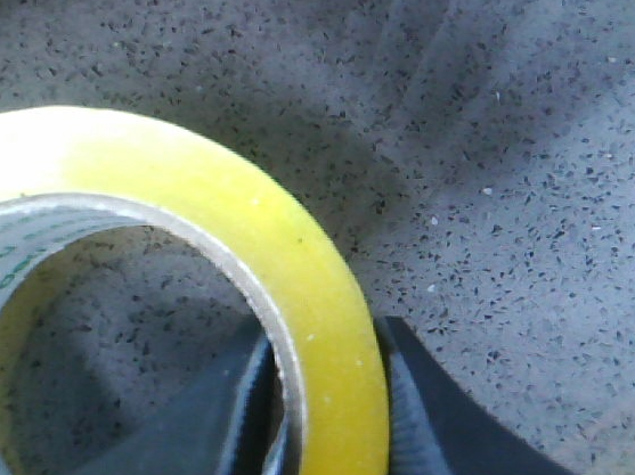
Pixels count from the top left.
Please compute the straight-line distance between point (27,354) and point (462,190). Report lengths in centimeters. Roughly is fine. 13 centimeters
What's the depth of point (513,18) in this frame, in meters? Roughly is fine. 0.19 meters
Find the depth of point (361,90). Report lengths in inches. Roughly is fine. 7 inches
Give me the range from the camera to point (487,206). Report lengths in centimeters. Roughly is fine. 18 centimeters
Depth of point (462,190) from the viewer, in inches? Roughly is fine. 7 inches
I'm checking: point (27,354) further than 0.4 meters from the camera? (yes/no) No
